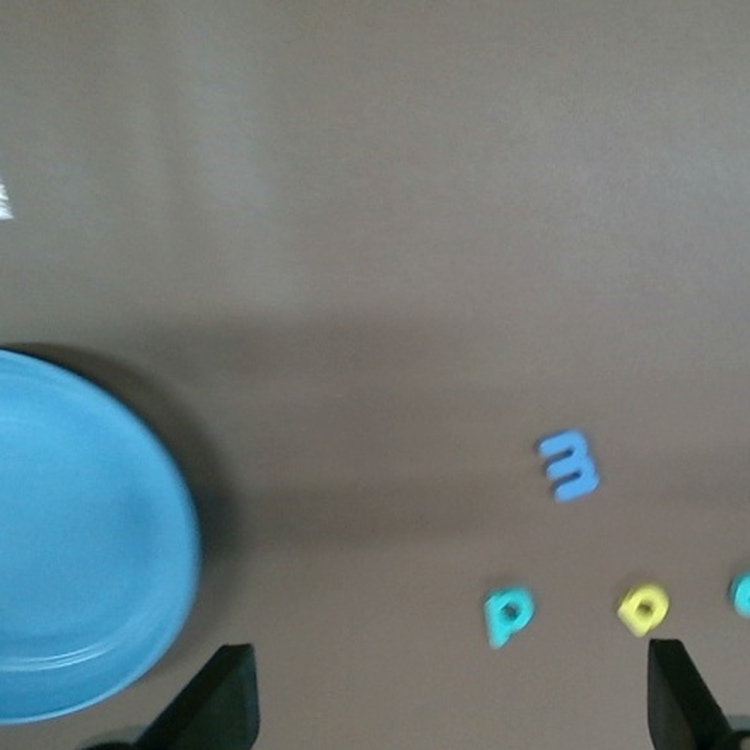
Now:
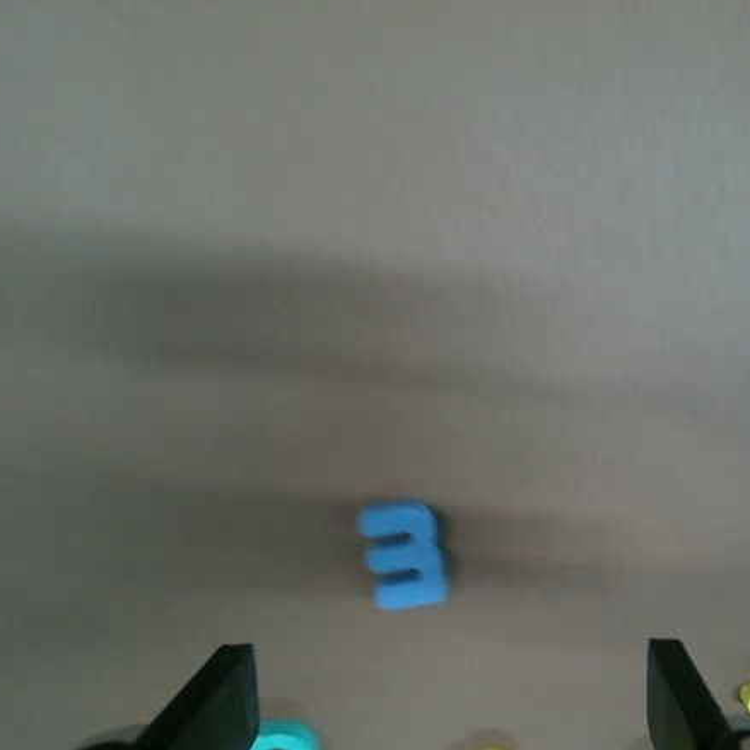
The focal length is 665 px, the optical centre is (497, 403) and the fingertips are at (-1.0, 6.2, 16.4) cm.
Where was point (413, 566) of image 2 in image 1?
[575, 470]
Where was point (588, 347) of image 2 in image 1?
[658, 315]
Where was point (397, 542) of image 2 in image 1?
[564, 456]
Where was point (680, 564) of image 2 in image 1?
[740, 441]
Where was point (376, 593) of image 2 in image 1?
[554, 492]
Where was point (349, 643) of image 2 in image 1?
[541, 528]
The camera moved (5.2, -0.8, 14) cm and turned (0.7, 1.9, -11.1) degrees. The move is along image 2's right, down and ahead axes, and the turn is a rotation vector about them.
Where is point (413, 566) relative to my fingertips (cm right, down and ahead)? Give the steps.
Same point in image 1: (575, 470)
Lens distortion: small
With the camera's turn undone = (575, 470) rotated by (-0.7, -1.9, 11.1) degrees = (538, 490)
Shift in x = 538 - 413 = 125 px
Pixels from centre = 538 - 497 = 41 px
Depth = (focal length · move right - pixels from centre · move ahead) / shift = (665 · 5.2 - 41 · 14) / 125 = (3458 - 574) / 125 = 2884 / 125 = 23.1 cm
Right of the camera = (x - centre x) · depth / focal length = (413 - 497) · 23.1 / 665 = -2.9 cm
Down from the camera = (y - centre y) · depth / focal length = (566 - 403) · 23.1 / 665 = 5.7 cm
From the fingertips = (right, down, depth) - fingertips = (-2.9, 5.7, 23.1) - (-1.0, 6.2, 16.4) = (-1.9, -0.5, 6.7) cm
Between the fingers? no
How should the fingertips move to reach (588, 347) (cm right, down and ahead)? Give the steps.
Same point in image 1: (658, 315)
Lens distortion: small
With the camera's turn undone = (658, 315) rotated by (-0.7, -1.9, 11.1) degrees = (648, 354)
Shift in x = 648 - 588 = 60 px
Pixels from centre = 648 - 497 = 151 px
Depth = (focal length · move right - pixels from centre · move ahead) / shift = (665 · 5.2 - 151 · 14) / 60 = (3458 - 2114) / 60 = 1344 / 60 = 22.4 cm
Right of the camera = (x - centre x) · depth / focal length = (588 - 497) · 22.4 / 665 = 3.1 cm
Down from the camera = (y - centre y) · depth / focal length = (347 - 403) · 22.4 / 665 = -1.9 cm
From the fingertips = (right, down, depth) - fingertips = (3.1, -1.9, 22.4) - (-1.0, 6.2, 16.4) = (4.1, -8.1, 6.0) cm
Between the fingers? no
